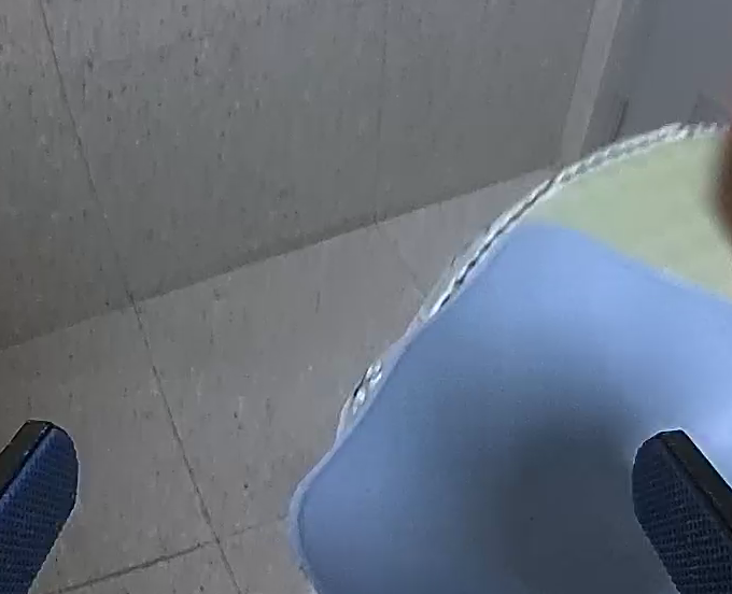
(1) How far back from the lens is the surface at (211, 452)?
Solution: About 1085 mm from the camera.
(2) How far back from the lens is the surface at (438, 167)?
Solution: About 1294 mm from the camera.
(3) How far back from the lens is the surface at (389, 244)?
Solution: About 1351 mm from the camera.
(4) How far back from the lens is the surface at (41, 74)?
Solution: About 818 mm from the camera.
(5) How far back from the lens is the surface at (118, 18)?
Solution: About 808 mm from the camera.
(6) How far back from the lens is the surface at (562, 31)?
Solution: About 1136 mm from the camera.
